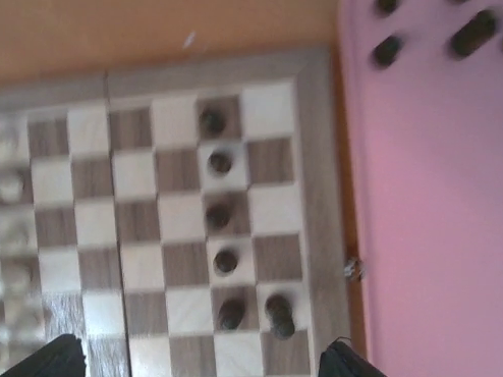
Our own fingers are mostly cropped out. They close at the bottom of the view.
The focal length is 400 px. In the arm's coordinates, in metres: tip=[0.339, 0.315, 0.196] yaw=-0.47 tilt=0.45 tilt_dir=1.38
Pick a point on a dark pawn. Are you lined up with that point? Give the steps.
Dark pawn: at (233, 311)
Spot straight below the gripper: (241, 268)
Gap right in the picture: about -0.005 m
Gap up in the picture: about -0.027 m
Picture right, in the arm's axes = (cos(yaw), sin(yaw)) = (cos(-0.47), sin(-0.47)) = (0.892, -0.453)
Picture up, in the arm's axes = (-sin(yaw), cos(yaw)) = (0.453, 0.892)
Move = gap right * picture right + gap up * picture up = -0.005 * (0.892, -0.453) + (-0.027) * (0.453, 0.892) = (-0.017, -0.022) m
Target = tip + move = (0.339, 0.315) + (-0.017, -0.022) = (0.322, 0.293) m
Distance to move = sqrt((-0.017)^2 + (-0.022)^2) = 0.028 m
Lined up (within 0.02 m)? 0.028 >= 0.02, so no
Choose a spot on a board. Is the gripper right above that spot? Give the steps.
Board: at (109, 263)
Spot straight below the gripper: (241, 268)
Gap right in the picture: about -0.088 m
Gap up in the picture: about 0.001 m
Picture right, in the arm's axes = (cos(yaw), sin(yaw)) = (cos(-0.47), sin(-0.47)) = (0.892, -0.453)
Picture up, in the arm's axes = (-sin(yaw), cos(yaw)) = (0.453, 0.892)
Move = gap right * picture right + gap up * picture up = -0.088 * (0.892, -0.453) + 0.001 * (0.453, 0.892) = (-0.078, 0.041) m
Target = tip + move = (0.339, 0.315) + (-0.078, 0.041) = (0.261, 0.356) m
Distance to move = sqrt((-0.078)^2 + 0.041^2) = 0.088 m
Lined up (within 0.02 m)? 0.088 >= 0.02, so no
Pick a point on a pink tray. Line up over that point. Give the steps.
Pink tray: at (437, 120)
Spot straight below the gripper: (241, 268)
Gap right in the picture: about 0.126 m
Gap up in the picture: about 0.097 m
Picture right, in the arm's axes = (cos(yaw), sin(yaw)) = (cos(-0.47), sin(-0.47)) = (0.892, -0.453)
Picture up, in the arm's axes = (-sin(yaw), cos(yaw)) = (0.453, 0.892)
Move = gap right * picture right + gap up * picture up = 0.126 * (0.892, -0.453) + 0.097 * (0.453, 0.892) = (0.156, 0.029) m
Target = tip + move = (0.339, 0.315) + (0.156, 0.029) = (0.495, 0.344) m
Distance to move = sqrt(0.156^2 + 0.029^2) = 0.159 m
Lined up already (within 0.02 m)? 0.159 >= 0.02, so no
